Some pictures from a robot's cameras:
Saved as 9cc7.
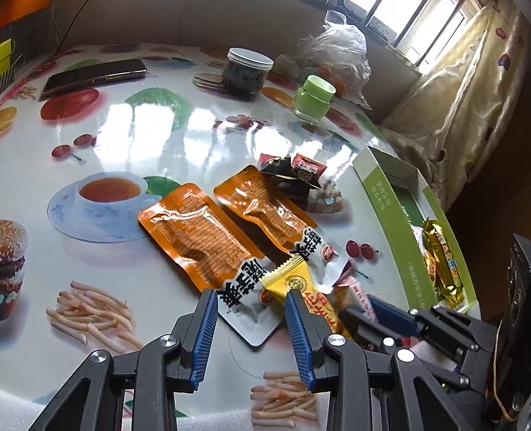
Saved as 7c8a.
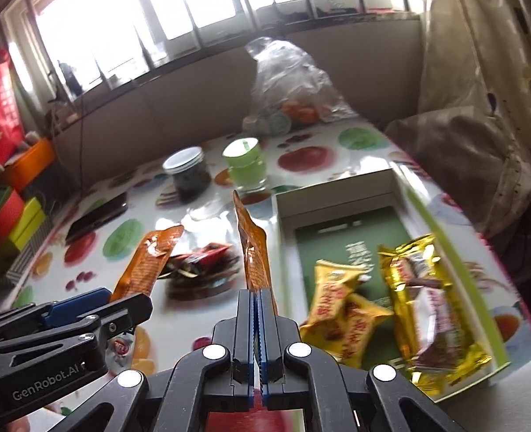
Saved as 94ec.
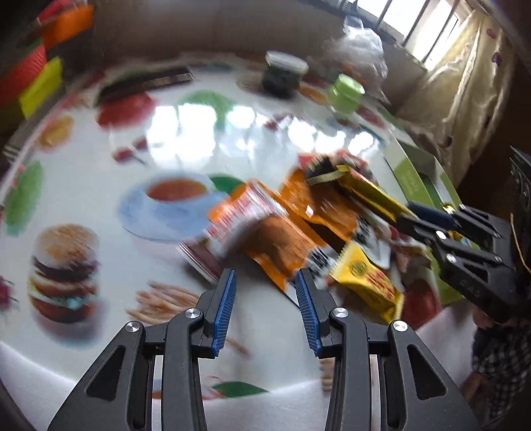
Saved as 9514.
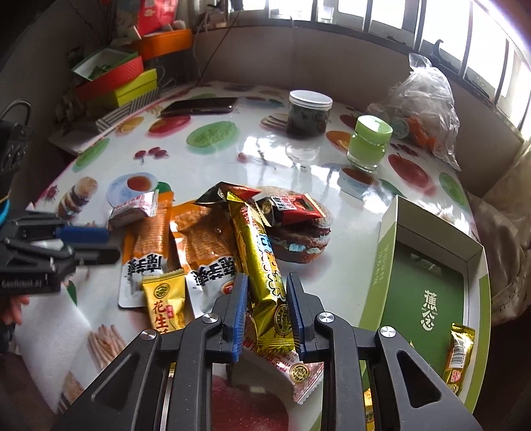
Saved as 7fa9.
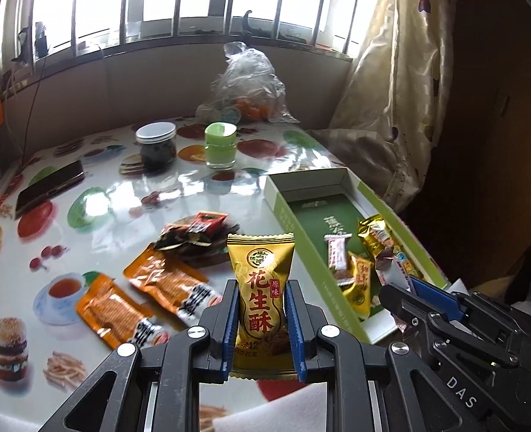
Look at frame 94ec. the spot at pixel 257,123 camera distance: 9.0 inches
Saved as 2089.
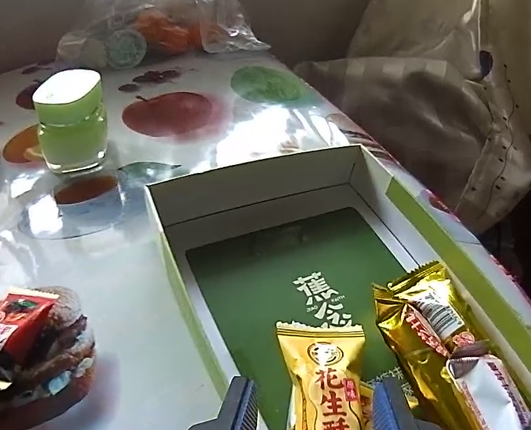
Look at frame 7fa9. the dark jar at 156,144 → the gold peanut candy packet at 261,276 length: 12.8 inches
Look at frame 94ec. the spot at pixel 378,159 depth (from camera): 10.3 inches
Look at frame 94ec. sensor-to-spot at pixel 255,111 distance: 9.5 inches
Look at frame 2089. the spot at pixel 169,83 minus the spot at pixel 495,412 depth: 10.7 inches
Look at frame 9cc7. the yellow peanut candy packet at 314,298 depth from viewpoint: 6.0 inches
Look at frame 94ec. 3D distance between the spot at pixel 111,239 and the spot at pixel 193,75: 12.0 inches
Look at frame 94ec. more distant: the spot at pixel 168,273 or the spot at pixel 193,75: the spot at pixel 193,75
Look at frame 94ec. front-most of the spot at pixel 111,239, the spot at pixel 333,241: the spot at pixel 111,239
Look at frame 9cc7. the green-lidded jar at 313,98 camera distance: 12.5 inches
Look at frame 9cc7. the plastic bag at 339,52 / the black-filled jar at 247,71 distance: 10.3 inches
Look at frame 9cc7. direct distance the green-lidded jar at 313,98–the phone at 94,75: 12.8 inches
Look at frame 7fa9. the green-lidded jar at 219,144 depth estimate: 13.8 inches
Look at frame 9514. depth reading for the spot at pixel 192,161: 9.8 inches
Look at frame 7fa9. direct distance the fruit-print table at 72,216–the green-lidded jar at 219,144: 10.2 inches
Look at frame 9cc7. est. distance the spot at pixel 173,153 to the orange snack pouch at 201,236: 3.8 inches
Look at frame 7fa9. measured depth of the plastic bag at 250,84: 18.2 inches
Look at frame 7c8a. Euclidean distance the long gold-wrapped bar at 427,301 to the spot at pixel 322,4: 27.5 inches
